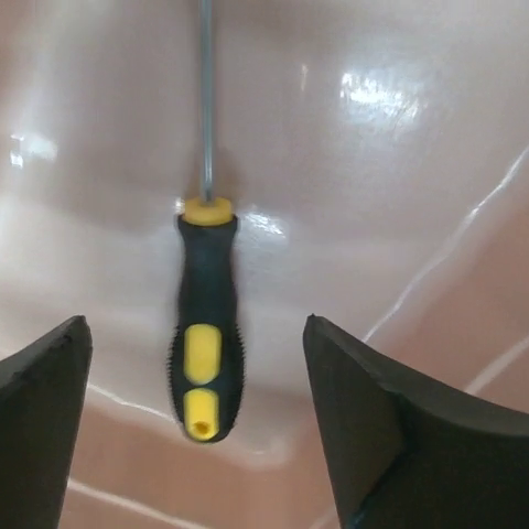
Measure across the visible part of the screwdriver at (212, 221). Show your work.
Real size: about 2.0 cm
Edges: (176, 221), (237, 221)
Size in the image = 237 - 176 = 61 px
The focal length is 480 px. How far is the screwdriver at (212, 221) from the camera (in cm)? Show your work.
Depth = focal length * real size / size in the image = 480 * 2.0 / 61 = 15.7 cm
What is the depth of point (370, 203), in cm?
15.6
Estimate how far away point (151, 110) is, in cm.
14.6
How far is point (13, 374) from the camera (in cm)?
9.7
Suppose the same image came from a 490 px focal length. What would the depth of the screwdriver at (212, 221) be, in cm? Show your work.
Depth = focal length * real size / size in the image = 490 * 2.0 / 61 = 16.1 cm
